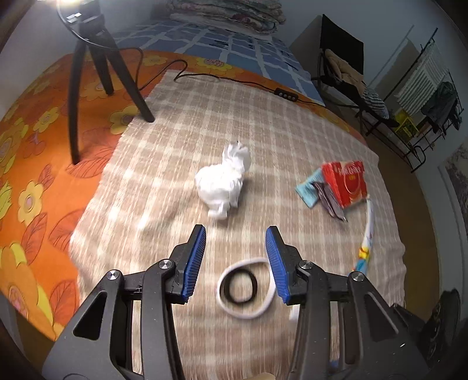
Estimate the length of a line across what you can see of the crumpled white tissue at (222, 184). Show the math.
Actual span ≈ 6.9 cm
Edge pixels: (203, 202), (250, 160)
Span in pixels = √((250 − 203)² + (202 − 160)²) = 63 px
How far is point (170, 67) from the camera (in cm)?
32.6
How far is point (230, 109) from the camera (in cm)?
29.0
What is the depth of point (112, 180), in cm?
16.9
